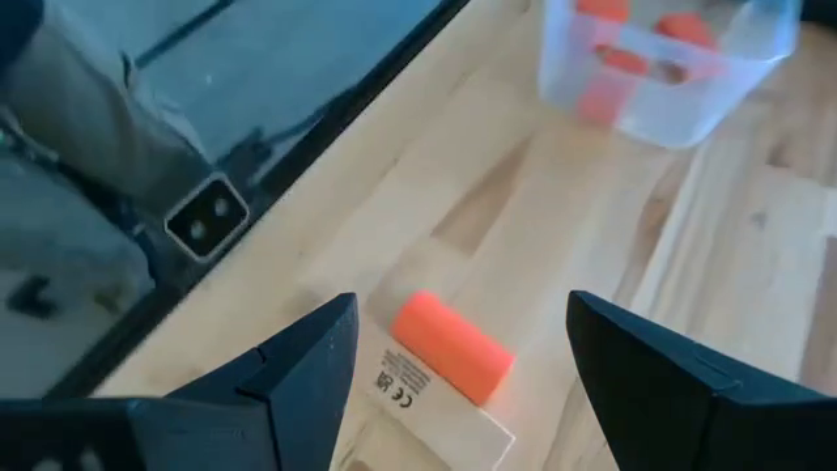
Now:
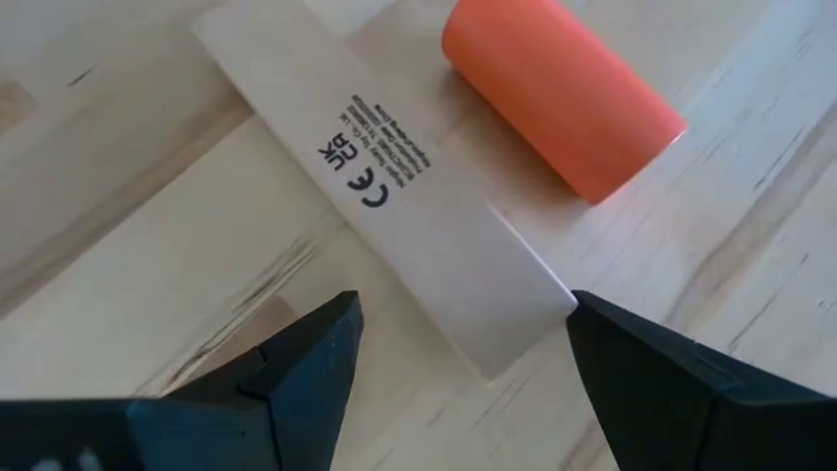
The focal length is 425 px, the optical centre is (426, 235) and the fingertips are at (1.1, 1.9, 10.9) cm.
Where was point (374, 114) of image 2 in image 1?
[398, 358]
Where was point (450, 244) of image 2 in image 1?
[446, 420]
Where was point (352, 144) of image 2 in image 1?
[390, 376]
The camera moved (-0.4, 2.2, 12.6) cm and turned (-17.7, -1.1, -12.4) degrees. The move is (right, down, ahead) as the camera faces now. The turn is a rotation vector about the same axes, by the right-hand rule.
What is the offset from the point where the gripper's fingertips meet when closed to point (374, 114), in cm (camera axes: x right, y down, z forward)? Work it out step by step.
Match in image 1: (398, 358)
Lens distortion: small
With the camera's turn undone = (398, 358) rotated by (17.7, 1.1, 12.4) degrees = (396, 217)
Disparity in y = 217 − 114 = 103 px
Pixels from centre = 217 − 235 = -18 px
Depth = (focal length × move down − pixels from centre × move ahead) ÷ disparity = (425 × 2.2 − (-18) × 12.6) ÷ 103 = (935 − (-226.8)) ÷ 103 = 1161.8 ÷ 103 = 11.3 cm
Right of the camera = (x − centre x) × depth ÷ focal length = (374 − 426) × 11.3 ÷ 425 = -1.4 cm
Down from the camera = (y − centre y) × depth ÷ focal length = (114 − 235) × 11.3 ÷ 425 = -3.2 cm
Offset = (right, down, depth) − fingertips = (-1.4, -3.2, 11.3) − (1.1, 1.9, 10.9) = (-2.5, -5.1, 0.4) cm
Would the fingertips close on that exact spot? no
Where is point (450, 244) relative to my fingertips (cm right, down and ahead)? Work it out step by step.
Match in image 1: (446, 420)
Lens distortion: small
With the camera's turn undone = (446, 420) rotated by (17.7, 1.1, 12.4) degrees = (429, 280)
Disparity in y = 280 − 244 = 36 px
Pixels from centre = 280 − 235 = 45 px
Depth = (focal length × move down − pixels from centre × move ahead) ÷ disparity = (425 × 2.2 − 45 × 12.6) ÷ 36 = (935 − 567) ÷ 36 = 368 ÷ 36 = 10.2 cm
Right of the camera = (x − centre x) × depth ÷ focal length = (450 − 426) × 10.2 ÷ 425 = 0.6 cm
Down from the camera = (y − centre y) × depth ÷ focal length = (244 − 235) × 10.2 ÷ 425 = 0.2 cm
Offset = (right, down, depth) − fingertips = (0.6, 0.2, 10.2) − (1.1, 1.9, 10.9) = (-0.5, -1.7, -0.7) cm
Would the fingertips close on that exact spot? maybe
